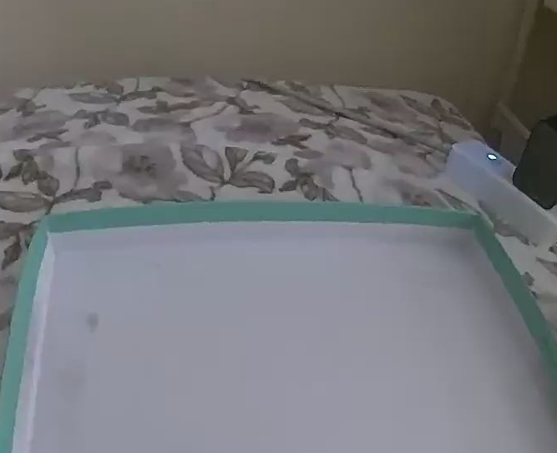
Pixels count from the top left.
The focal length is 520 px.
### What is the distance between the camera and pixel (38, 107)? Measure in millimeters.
About 484 millimeters

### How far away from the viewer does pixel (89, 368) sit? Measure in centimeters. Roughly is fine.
About 24 centimeters

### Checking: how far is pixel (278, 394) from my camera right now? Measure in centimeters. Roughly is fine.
About 24 centimeters

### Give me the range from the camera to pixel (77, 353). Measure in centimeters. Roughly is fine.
About 25 centimeters

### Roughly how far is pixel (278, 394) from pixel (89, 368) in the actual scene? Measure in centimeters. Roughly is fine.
About 10 centimeters

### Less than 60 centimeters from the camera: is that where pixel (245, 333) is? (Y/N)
Y

